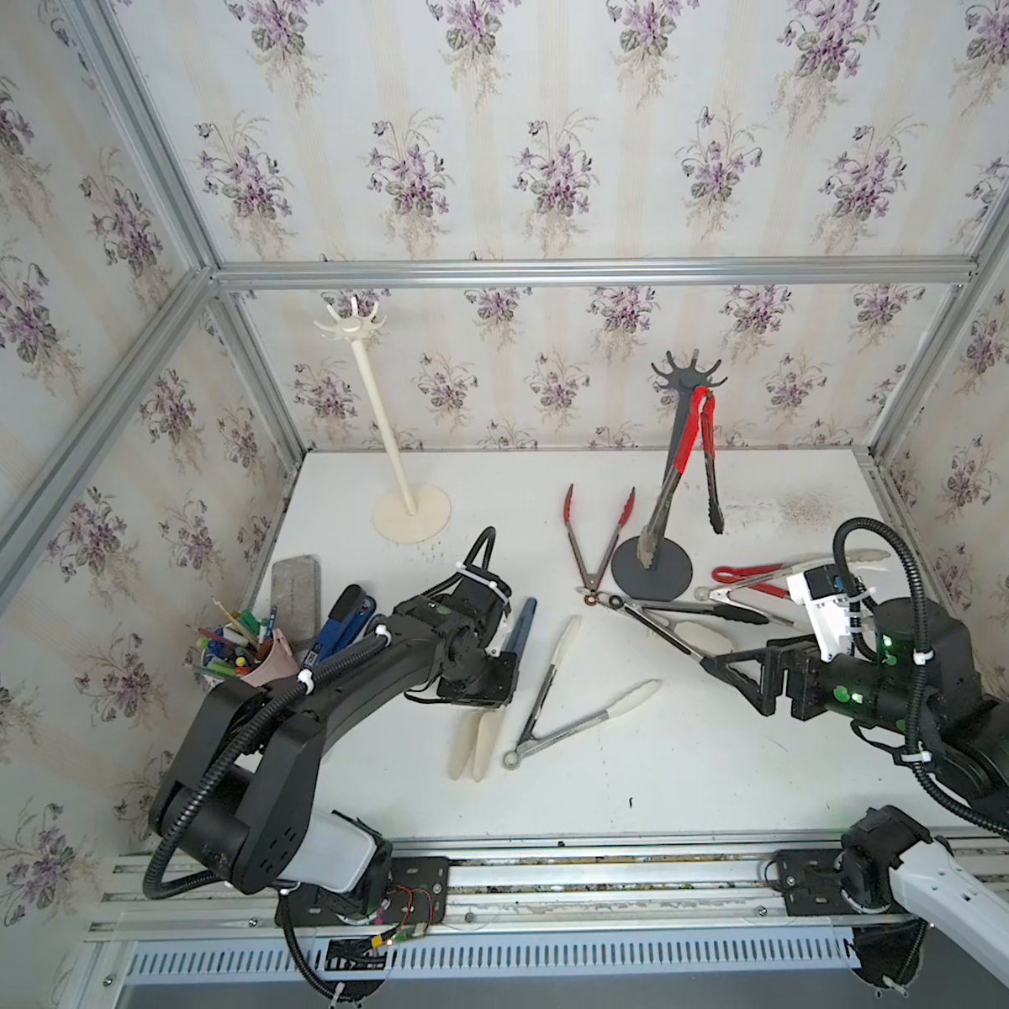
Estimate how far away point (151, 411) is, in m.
0.855
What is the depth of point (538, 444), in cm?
126.2
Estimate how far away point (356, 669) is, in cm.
52.7
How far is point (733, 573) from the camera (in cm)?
104.7
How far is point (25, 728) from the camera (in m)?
0.652
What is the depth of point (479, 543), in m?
0.766
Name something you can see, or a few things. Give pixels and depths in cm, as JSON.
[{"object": "grey whiteboard eraser", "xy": [294, 583], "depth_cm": 99.6}, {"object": "red tipped steel tongs", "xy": [590, 578], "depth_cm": 102.5}, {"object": "cream tipped steel tongs", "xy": [528, 742], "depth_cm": 84.5}, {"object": "cream utensil rack stand", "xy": [406, 512], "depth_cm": 112.1}]
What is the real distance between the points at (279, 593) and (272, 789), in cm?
62.1
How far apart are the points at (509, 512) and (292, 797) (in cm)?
72.8
